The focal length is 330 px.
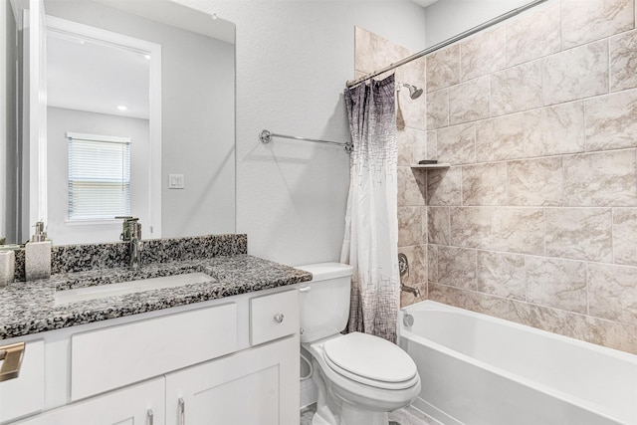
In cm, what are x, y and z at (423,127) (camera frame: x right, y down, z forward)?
(82, -66, 253)

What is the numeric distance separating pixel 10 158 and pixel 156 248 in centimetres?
59

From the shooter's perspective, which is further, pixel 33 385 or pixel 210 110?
pixel 210 110

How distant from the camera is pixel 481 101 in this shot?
2.19 metres

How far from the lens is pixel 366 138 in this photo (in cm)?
193

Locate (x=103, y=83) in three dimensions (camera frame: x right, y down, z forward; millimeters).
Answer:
(-877, -527, 1325)

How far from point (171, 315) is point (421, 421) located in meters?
1.53

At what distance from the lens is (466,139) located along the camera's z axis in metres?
2.28

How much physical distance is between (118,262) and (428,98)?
2.32m

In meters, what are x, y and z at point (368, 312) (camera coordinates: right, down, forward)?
(0.29, 0.57, 1.87)

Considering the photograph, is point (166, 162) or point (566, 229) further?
point (566, 229)

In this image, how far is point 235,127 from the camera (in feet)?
5.36

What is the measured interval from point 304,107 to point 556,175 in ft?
4.91

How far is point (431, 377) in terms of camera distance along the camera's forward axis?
181cm

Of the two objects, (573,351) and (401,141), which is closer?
(573,351)

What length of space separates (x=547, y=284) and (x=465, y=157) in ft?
3.10

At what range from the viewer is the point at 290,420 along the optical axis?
1.25 meters

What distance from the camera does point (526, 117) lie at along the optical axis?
197 centimetres

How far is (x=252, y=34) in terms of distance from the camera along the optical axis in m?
1.69

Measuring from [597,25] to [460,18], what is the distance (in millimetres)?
888

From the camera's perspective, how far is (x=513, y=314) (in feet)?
6.77

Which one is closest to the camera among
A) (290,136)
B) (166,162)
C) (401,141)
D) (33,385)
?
(33,385)

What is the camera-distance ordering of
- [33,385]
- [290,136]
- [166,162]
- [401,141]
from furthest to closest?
1. [401,141]
2. [290,136]
3. [166,162]
4. [33,385]
